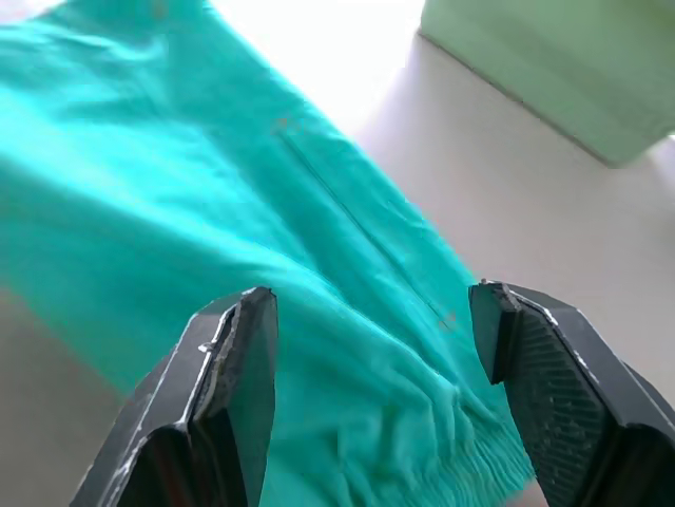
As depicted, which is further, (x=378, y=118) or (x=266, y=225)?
(x=378, y=118)

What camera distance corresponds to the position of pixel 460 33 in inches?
11.86

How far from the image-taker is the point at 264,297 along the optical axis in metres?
0.083

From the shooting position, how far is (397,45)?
0.300 metres

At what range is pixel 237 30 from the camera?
23.2cm

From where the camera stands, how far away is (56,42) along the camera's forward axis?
0.669 ft

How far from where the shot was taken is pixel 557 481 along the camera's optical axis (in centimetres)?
6.7

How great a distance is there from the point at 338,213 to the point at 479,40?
7.84 inches

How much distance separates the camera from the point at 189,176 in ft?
0.601

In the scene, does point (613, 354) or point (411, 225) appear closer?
point (613, 354)

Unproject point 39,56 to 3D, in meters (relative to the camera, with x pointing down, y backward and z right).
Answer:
(-0.094, -0.197, -0.144)

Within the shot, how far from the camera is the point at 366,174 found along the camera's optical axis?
20.2 cm

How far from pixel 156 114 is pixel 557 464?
21.2cm

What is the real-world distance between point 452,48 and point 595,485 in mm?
321

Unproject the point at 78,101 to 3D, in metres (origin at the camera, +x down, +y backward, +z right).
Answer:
(-0.070, -0.191, -0.121)

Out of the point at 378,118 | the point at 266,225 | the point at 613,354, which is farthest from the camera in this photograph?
the point at 378,118

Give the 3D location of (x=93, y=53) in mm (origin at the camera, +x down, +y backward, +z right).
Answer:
(-101, -208, -124)

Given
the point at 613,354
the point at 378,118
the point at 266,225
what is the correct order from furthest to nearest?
1. the point at 378,118
2. the point at 266,225
3. the point at 613,354

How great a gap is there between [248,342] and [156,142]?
0.157 meters

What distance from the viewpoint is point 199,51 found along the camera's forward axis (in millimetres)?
222

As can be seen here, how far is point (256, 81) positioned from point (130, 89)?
6.3 centimetres

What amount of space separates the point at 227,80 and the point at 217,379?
0.189m

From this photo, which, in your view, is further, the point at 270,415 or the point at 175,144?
the point at 175,144
